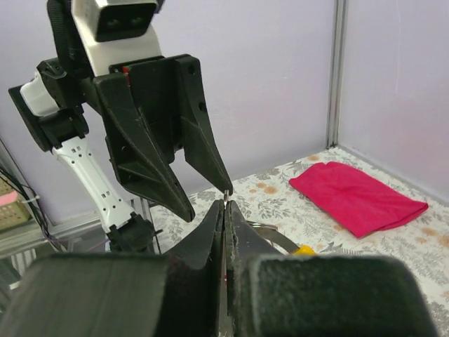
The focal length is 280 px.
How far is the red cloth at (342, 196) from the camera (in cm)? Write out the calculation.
Real size ≈ 29.7 cm
Endpoints: (300, 175), (401, 225)
Apparent size = √((401 − 300)² + (225 − 175)²) = 113 px
Distance from the camera = focal length × real size / apparent size = 280 × 29.7 / 113 = 73.6 cm
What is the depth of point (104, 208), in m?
0.536
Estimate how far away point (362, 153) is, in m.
0.950
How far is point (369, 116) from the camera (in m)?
0.878
